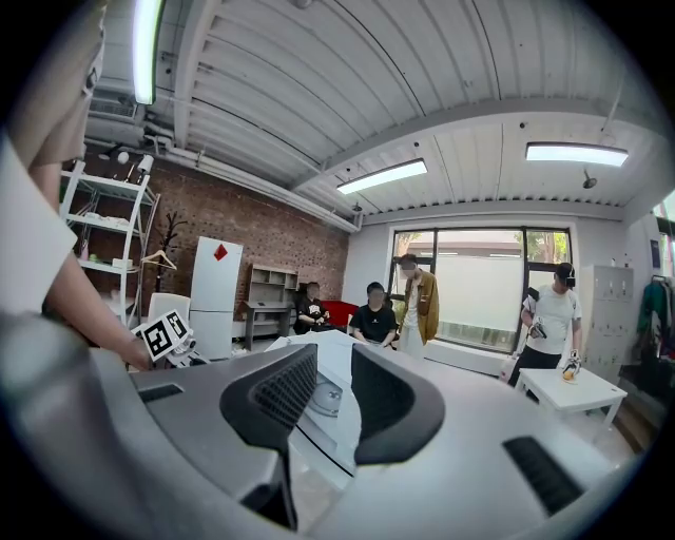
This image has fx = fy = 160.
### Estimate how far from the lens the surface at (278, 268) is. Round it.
2.9m

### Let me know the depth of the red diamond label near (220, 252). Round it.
1.7m

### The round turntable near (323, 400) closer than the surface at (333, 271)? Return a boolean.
true

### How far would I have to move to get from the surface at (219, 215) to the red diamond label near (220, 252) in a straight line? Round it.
0.9m

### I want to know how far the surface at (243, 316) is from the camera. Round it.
2.4m

